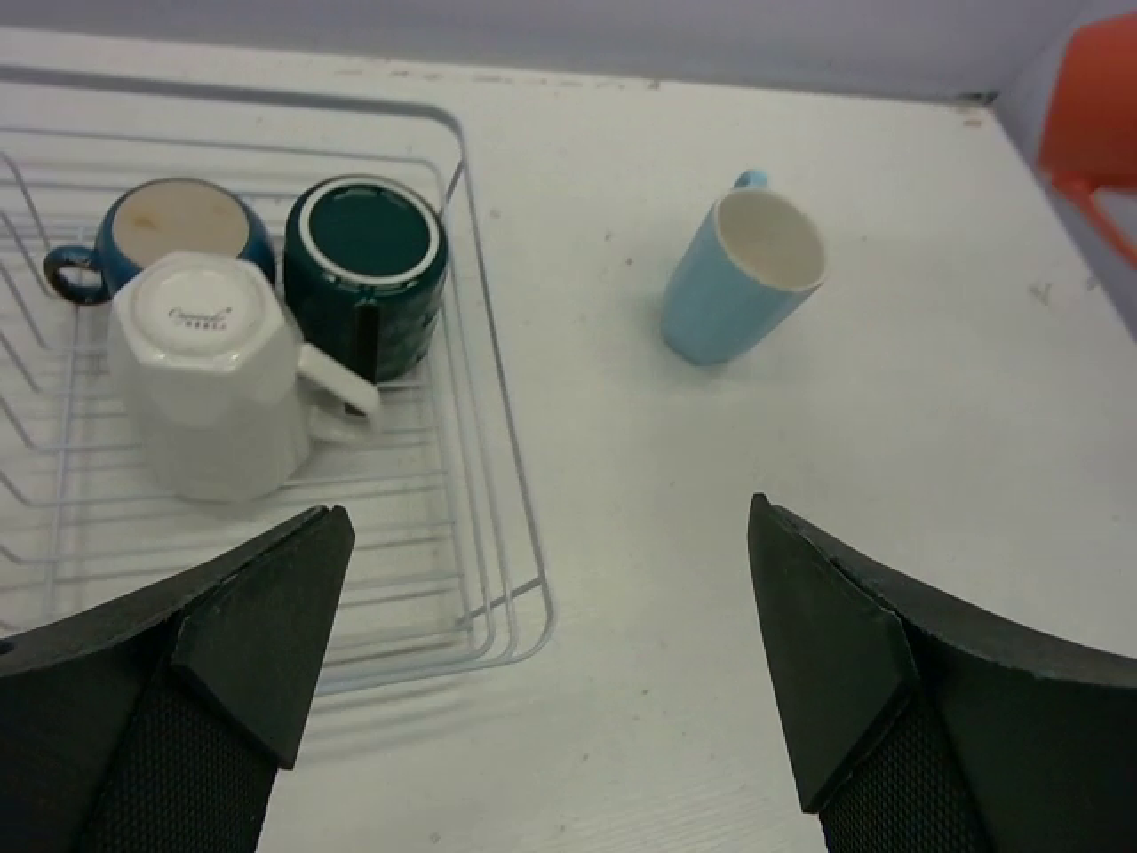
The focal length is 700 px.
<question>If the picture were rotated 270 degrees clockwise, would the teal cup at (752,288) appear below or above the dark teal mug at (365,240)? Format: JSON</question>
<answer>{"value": "above"}</answer>
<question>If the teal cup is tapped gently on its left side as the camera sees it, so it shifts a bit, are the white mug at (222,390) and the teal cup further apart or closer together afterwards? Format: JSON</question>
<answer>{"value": "further apart"}</answer>
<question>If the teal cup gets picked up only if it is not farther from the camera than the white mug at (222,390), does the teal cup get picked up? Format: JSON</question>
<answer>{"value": "no"}</answer>
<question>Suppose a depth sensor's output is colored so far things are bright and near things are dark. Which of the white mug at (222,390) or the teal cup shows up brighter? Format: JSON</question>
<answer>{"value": "the teal cup"}</answer>
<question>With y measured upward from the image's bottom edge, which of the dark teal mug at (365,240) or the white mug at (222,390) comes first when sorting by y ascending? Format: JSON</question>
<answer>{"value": "the white mug"}</answer>
